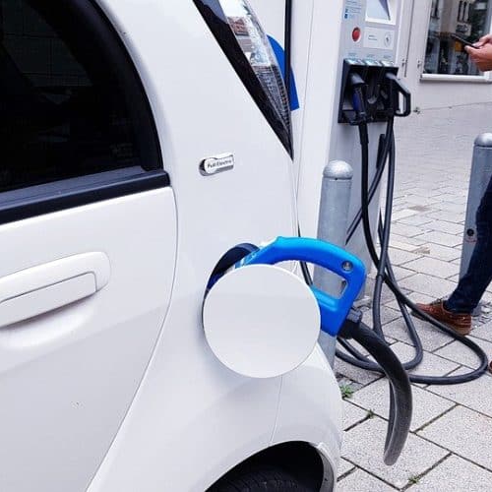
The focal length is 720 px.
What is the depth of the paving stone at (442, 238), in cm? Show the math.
Edge pixels: (418, 235), (461, 243)
Actual size: about 34.2 cm
Size in pixels = sqrt((461 - 418)^2 + (243 - 235)^2) = 44 px
Distance = focal length * actual size / size in pixels = 720 * 34.2 / 44 = 559.6 cm
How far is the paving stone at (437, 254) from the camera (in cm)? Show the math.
Edge pixels: (419, 247), (460, 254)
Actual size: about 29.9 cm
Size in pixels = sqrt((460 - 419)^2 + (254 - 247)^2) = 42 px
Distance = focal length * actual size / size in pixels = 720 * 29.9 / 42 = 512.6 cm
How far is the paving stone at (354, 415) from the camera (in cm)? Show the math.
Edge pixels: (347, 400), (347, 429)
Actual size: about 12.2 cm
Size in pixels = 429 - 400 = 29 px
Distance = focal length * actual size / size in pixels = 720 * 12.2 / 29 = 302.9 cm
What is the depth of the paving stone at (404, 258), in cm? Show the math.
Edge pixels: (389, 248), (423, 256)
Actual size: about 25.0 cm
Size in pixels = sqrt((423 - 389)^2 + (256 - 248)^2) = 35 px
Distance = focal length * actual size / size in pixels = 720 * 25.0 / 35 = 514.3 cm
